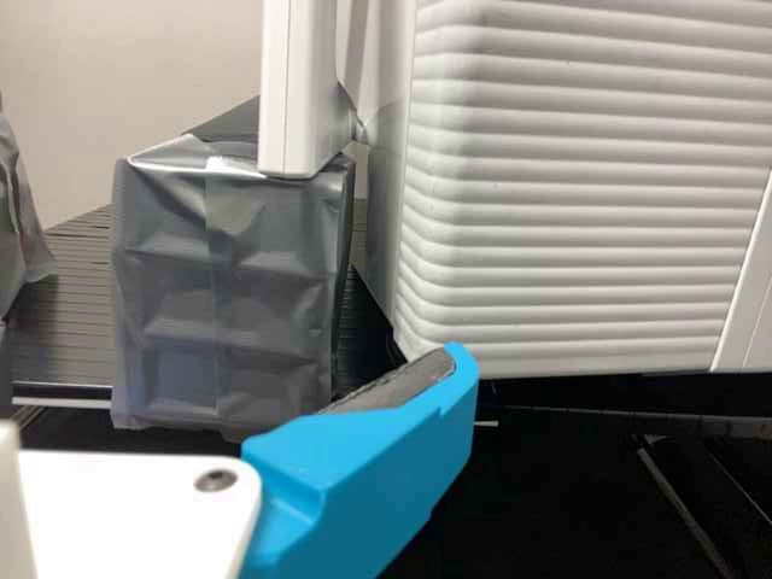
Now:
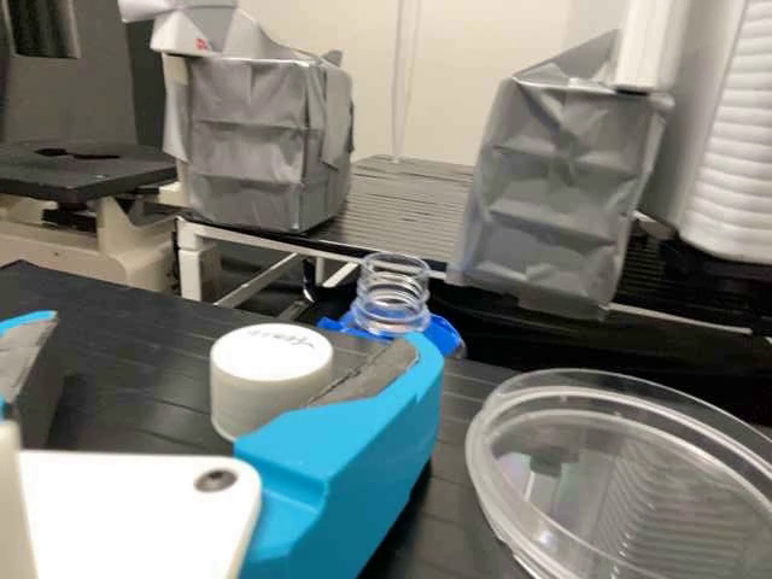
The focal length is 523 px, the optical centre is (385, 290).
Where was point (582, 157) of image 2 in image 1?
[246, 260]
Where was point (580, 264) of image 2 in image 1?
[281, 389]
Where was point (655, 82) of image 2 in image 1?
[307, 168]
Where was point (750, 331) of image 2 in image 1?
[498, 423]
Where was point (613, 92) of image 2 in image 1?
[264, 177]
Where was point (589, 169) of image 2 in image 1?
[259, 274]
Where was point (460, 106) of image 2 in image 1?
hidden
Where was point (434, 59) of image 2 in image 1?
[196, 77]
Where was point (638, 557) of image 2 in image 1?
out of view
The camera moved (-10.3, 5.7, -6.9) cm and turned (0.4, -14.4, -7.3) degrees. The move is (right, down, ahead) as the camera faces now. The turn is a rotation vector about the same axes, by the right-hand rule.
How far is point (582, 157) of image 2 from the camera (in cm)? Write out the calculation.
Same point in image 1: (246, 260)
Lens distortion: small
With the camera's turn undone = (246, 260) rotated by (-0.4, 14.4, 7.3) degrees = (385, 256)
Shift in x = 385 - 582 = -197 px
Pixels from centre = 385 - 385 = 0 px
Depth = (focal length · move right - pixels from centre · move ahead) / shift = (523 · (-10.3) - 0 · (-6.9)) / (-197) = (-5386.9 - 0) / (-197) = -5386.9 / (-197) = 27.3 cm
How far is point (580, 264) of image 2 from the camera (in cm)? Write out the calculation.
Same point in image 1: (281, 389)
Lens distortion: small
With the camera's turn undone = (281, 389) rotated by (-0.4, 14.4, 7.3) degrees = (402, 385)
Shift in x = 402 - 580 = -178 px
Pixels from centre = 402 - 385 = 17 px
Depth = (focal length · move right - pixels from centre · move ahead) / shift = (523 · (-10.3) - 17 · (-6.9)) / (-178) = (-5386.9 - (-117.3)) / (-178) = -5269.6 / (-178) = 29.6 cm
